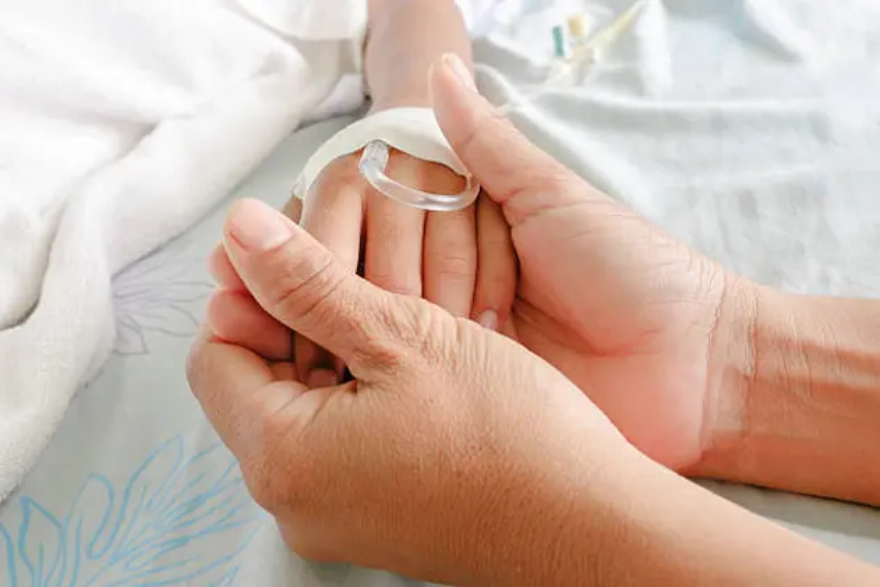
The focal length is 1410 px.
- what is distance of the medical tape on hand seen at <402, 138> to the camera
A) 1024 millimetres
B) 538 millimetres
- B) 538 millimetres
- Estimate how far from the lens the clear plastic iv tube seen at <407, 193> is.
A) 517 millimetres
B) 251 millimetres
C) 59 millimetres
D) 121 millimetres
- A) 517 millimetres
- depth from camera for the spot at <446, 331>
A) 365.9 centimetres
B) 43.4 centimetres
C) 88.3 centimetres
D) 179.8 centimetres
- B) 43.4 centimetres
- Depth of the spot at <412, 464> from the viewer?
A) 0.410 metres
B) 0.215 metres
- A) 0.410 metres
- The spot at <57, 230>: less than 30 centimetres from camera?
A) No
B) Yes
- A) No
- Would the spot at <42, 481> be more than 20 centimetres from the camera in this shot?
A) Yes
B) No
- A) Yes
